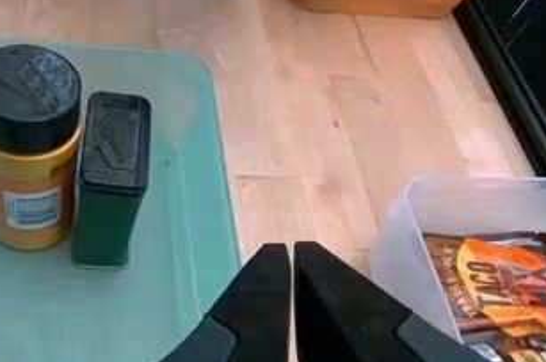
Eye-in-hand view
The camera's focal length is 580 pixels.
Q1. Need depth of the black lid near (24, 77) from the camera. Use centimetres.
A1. Close to 24.3 centimetres.

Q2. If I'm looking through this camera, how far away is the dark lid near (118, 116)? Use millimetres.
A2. 279 millimetres, roughly.

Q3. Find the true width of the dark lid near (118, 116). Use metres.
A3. I'd put it at 0.029 metres.

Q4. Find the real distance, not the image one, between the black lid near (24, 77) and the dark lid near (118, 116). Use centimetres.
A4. They're about 5.1 centimetres apart.

